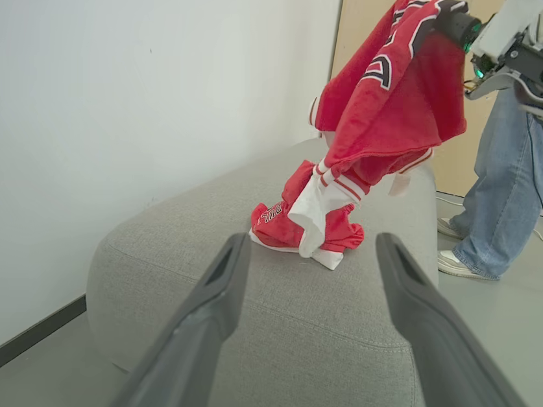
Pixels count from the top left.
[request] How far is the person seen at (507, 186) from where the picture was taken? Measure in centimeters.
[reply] 94.8 centimeters
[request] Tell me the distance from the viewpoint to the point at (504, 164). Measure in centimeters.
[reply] 93.3 centimeters
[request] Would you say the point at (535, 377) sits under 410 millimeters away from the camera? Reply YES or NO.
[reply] NO
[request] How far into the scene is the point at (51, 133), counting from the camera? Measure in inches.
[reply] 28.4 inches
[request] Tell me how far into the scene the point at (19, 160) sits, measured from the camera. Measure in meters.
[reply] 0.683 meters
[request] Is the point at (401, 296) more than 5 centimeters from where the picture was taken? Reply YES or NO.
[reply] YES
